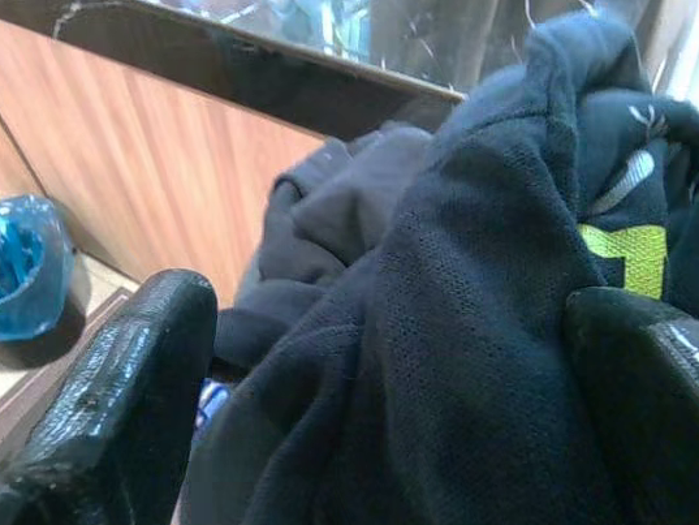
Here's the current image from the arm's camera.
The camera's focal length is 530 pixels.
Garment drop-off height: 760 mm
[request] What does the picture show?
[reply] Two black gripper fingers are around a bunch of dark fabric, with a wood-grain panel and a blue plastic bag in the background.
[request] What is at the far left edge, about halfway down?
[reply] It is a translucent blue plastic bag, which looks like a bin liner.
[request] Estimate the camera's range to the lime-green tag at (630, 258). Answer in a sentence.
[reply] The range from the camera to the lime-green tag at (630, 258) is 4.6 in.
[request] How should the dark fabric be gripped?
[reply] Pinch a thick fold firmly between the fingers and lift slowly so it doesn't slip or snag.
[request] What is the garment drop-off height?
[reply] The garment drop-off height is 760 mm.
